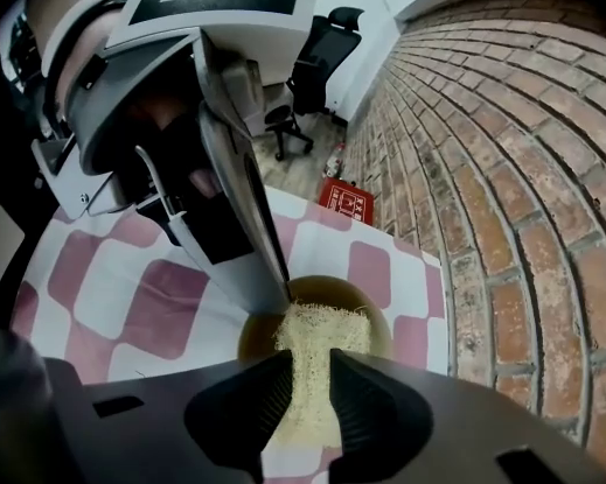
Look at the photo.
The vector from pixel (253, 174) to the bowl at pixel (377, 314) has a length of 142 mm.
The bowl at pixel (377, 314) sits 127 mm from the camera.
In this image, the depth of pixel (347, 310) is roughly 130 mm.
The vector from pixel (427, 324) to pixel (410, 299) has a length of 48 mm.
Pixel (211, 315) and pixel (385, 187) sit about 649 mm from each other.
